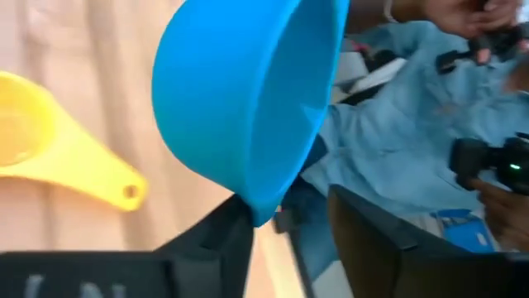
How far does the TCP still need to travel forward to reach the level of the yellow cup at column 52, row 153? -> Still 6.5 centimetres.
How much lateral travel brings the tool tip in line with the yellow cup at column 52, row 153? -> Should be 15.0 centimetres to the left.
